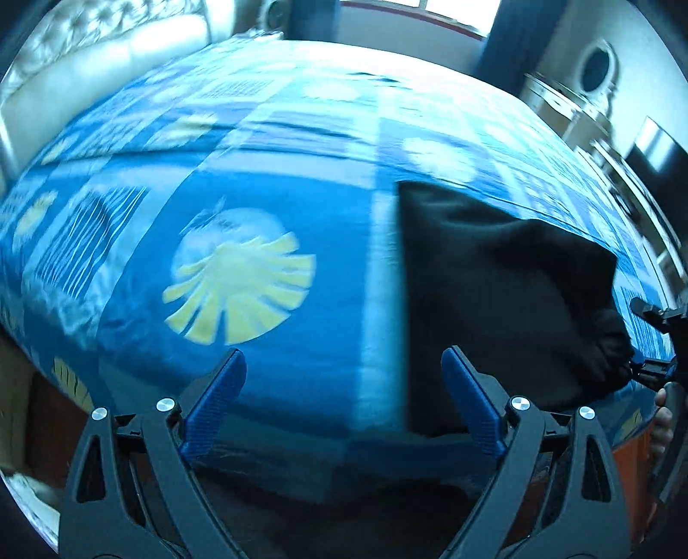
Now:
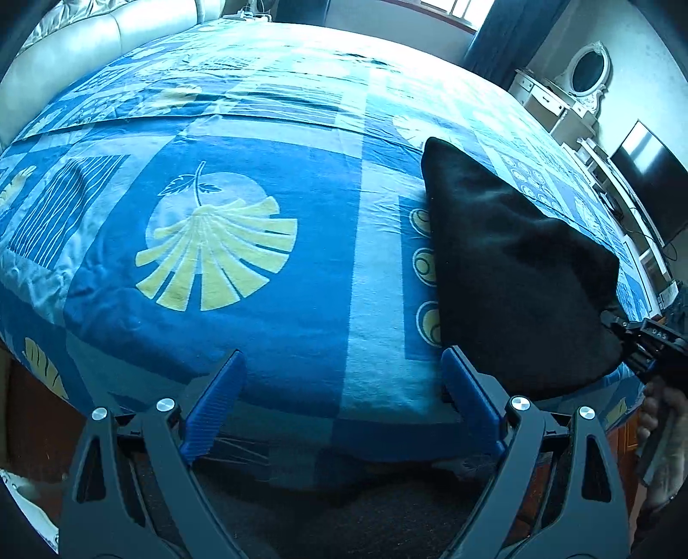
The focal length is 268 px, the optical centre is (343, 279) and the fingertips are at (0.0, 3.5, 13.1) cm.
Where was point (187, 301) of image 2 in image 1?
[213, 335]
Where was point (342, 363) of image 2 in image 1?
[352, 391]
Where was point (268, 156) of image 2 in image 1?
[284, 191]
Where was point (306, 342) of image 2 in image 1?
[321, 373]
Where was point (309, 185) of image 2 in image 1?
[323, 220]
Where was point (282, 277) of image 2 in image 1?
[300, 312]
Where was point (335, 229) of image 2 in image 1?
[349, 265]
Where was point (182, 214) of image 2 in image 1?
[205, 251]
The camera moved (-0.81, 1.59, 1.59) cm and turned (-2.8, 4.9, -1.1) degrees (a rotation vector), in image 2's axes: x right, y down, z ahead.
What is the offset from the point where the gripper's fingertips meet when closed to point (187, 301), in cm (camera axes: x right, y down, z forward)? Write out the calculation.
In image 1: (213, 335)
Lens distortion: too large to triangulate
Estimated depth ≈ 14.9 cm
Right of the camera ≈ -10.0 cm
Down from the camera ≈ 1.4 cm
Offset = (right, down, depth) - fingertips = (-10.0, 1.4, 14.9) - (0.0, 3.5, 13.1) = (-10.0, -2.1, 1.8) cm
Would the fingertips close on that exact spot? no
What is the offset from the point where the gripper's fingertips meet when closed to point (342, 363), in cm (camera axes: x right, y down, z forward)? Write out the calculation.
In image 1: (352, 391)
Lens distortion: too large to triangulate
Estimated depth ≈ 15.3 cm
Right of the camera ≈ -0.1 cm
Down from the camera ≈ 5.0 cm
Offset = (right, down, depth) - fingertips = (-0.1, 5.0, 15.3) - (0.0, 3.5, 13.1) = (-0.1, 1.5, 2.2) cm
Would the fingertips close on that exact spot? no
